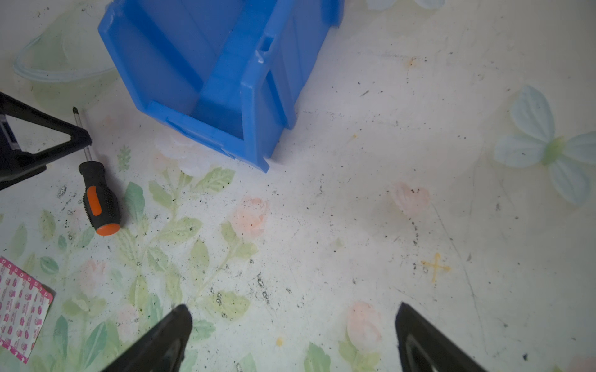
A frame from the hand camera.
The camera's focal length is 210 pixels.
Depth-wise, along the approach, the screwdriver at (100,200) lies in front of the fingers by 16.5 cm.
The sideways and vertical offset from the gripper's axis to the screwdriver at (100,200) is 23.2 cm left and 3.3 cm down.
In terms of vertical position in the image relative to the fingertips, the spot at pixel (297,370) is further down.
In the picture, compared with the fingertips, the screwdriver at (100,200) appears higher.
